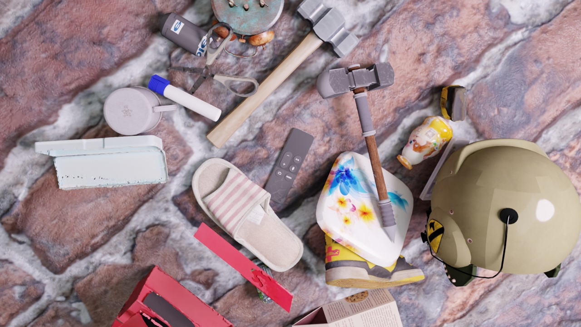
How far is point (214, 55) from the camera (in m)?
0.70
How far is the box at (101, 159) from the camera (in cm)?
73.4
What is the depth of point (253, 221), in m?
0.75
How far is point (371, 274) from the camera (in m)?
0.77
